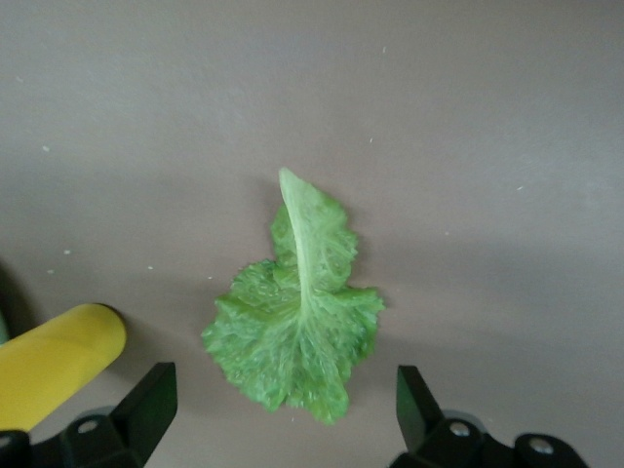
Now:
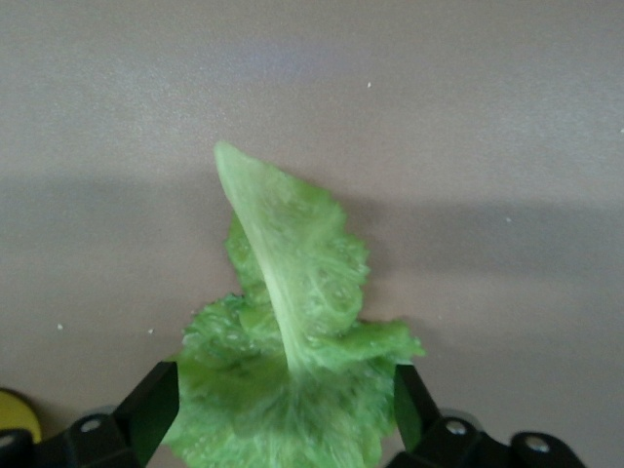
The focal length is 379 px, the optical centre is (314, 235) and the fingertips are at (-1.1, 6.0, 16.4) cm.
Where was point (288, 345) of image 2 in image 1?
[303, 291]
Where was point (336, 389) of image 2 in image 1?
[327, 327]
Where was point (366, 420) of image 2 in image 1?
[342, 352]
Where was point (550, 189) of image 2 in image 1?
[473, 218]
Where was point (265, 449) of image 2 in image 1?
[276, 361]
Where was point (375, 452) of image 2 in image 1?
[346, 373]
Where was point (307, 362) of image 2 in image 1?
[313, 303]
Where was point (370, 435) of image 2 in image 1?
[344, 362]
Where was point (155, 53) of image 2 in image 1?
[241, 102]
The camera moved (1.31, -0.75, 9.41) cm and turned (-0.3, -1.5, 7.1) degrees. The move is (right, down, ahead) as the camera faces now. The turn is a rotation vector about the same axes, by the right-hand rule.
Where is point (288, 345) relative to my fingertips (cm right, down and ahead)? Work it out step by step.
Match in image 1: (303, 291)
Lens distortion: small
With the camera's turn undone = (303, 291) rotated by (0.3, 1.5, -7.1) degrees = (320, 289)
Shift in y = 289 - 345 = -56 px
Pixels from centre = 289 - 235 = 54 px
Depth = (focal length × move down - pixels from centre × move ahead) / shift = (379 × (-0.75) - 54 × 9.41) / (-56) = (-284.25 - 508.14) / (-56) = -792.39 / (-56) = 14.1 cm
Right of the camera = (x - centre x) × depth / focal length = (288 - 314) × 14.1 / 379 = -1.0 cm
Down from the camera = (y - centre y) × depth / focal length = (345 - 235) × 14.1 / 379 = 4.1 cm
From the fingertips = (right, down, depth) - fingertips = (-1.0, 4.1, 14.1) - (-1.1, 6.0, 16.4) = (0.1, -1.9, -2.3) cm
If I closed now, would that point be between the fingertips? no
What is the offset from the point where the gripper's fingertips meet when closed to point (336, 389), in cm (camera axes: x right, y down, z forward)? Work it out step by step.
Match in image 1: (327, 327)
Lens distortion: small
With the camera's turn undone = (327, 327) rotated by (0.3, 1.5, -7.1) degrees = (348, 322)
Shift in y = 322 - 389 = -67 px
Pixels from centre = 322 - 235 = 87 px
Depth = (focal length × move down - pixels from centre × move ahead) / shift = (379 × (-0.75) - 87 × 9.41) / (-67) = (-284.25 - 818.67) / (-67) = -1102.92 / (-67) = 16.5 cm
Right of the camera = (x - centre x) × depth / focal length = (336 - 314) × 16.5 / 379 = 1.0 cm
Down from the camera = (y - centre y) × depth / focal length = (389 - 235) × 16.5 / 379 = 6.7 cm
From the fingertips = (right, down, depth) - fingertips = (1.0, 6.7, 16.5) - (-1.1, 6.0, 16.4) = (2.1, 0.7, 0.1) cm
If I closed now, would that point be between the fingertips? maybe
